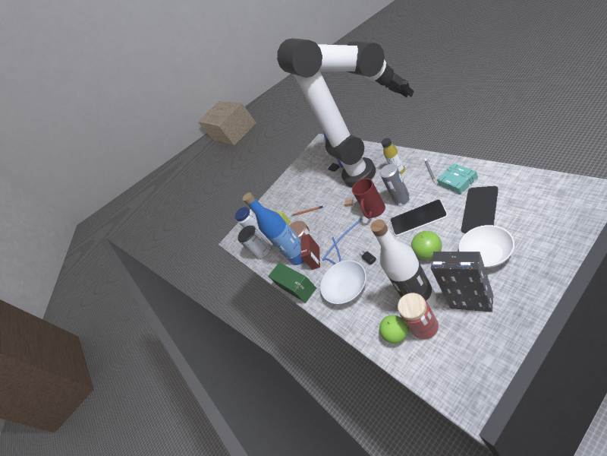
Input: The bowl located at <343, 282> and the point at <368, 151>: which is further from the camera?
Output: the point at <368, 151>
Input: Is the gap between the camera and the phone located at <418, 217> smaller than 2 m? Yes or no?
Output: yes
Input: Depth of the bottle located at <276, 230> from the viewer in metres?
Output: 1.079 m
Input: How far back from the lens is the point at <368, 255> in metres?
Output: 1.050 m
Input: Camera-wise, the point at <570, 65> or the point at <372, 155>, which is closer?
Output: the point at <372, 155>
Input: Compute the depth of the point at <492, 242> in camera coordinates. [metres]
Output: 0.896 m
